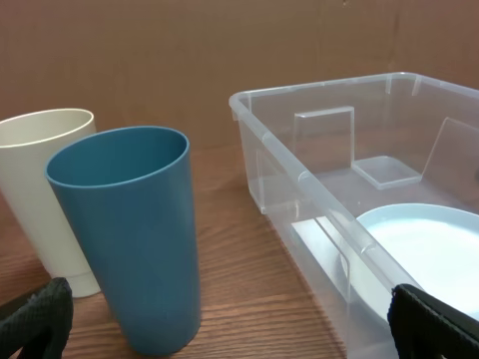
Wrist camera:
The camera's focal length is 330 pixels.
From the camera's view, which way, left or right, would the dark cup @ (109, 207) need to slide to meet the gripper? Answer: right
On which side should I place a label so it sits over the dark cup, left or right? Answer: left
